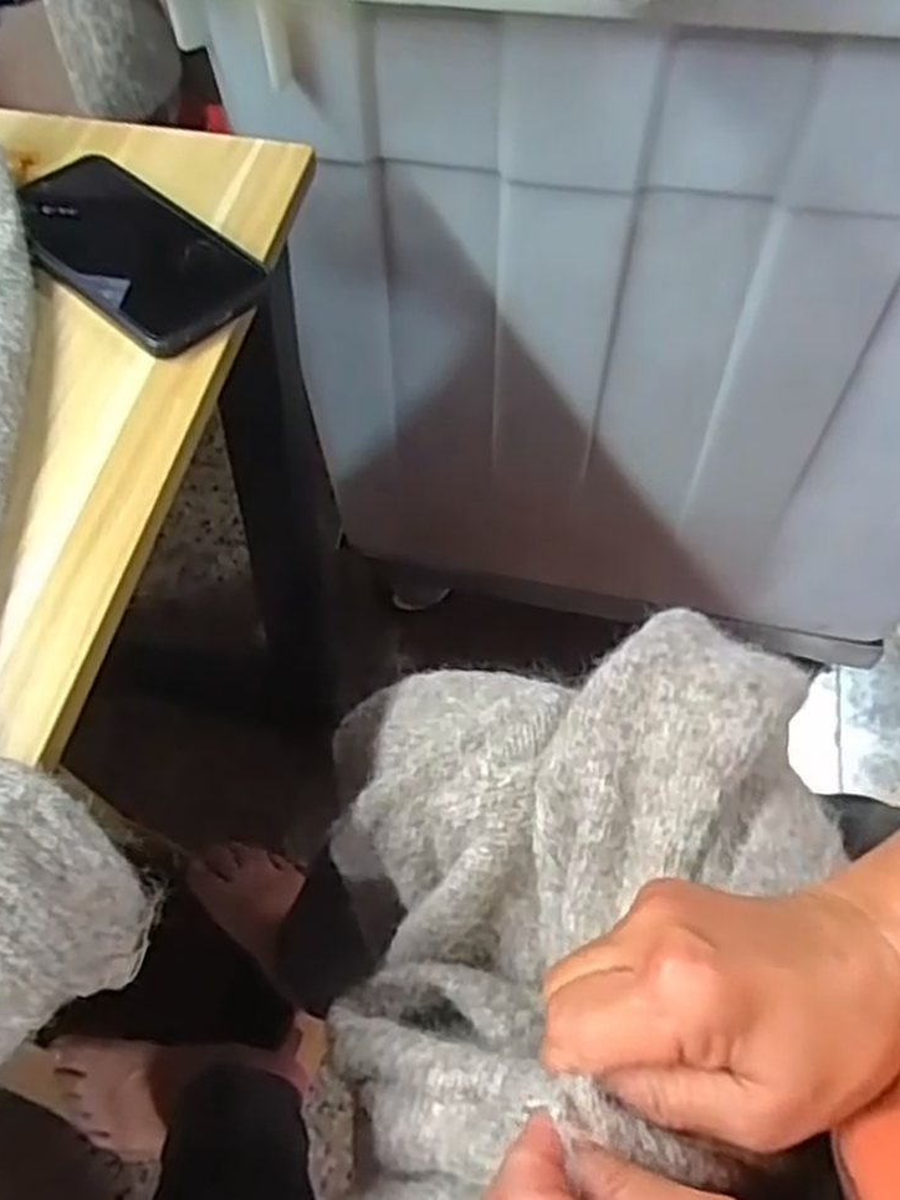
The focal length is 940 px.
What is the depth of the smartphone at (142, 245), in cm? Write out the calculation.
Edge pixels: (37, 178), (226, 325)
Real span across the line of sight ~ 12.4 cm
Apparent span = sqrt((226 - 37)**2 + (325 - 178)**2) = 239 px
Depth = focal length * real span / apparent span = 940 * 12.4 / 239 = 48.8 cm
